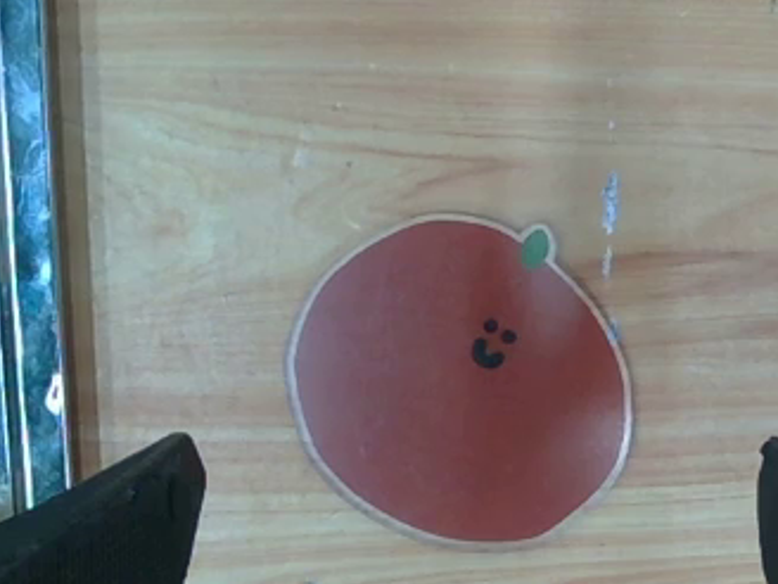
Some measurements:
camera range to the red apple coaster at (458,373) = 10.1 inches
the red apple coaster at (458,373) physical width = 3.2 inches
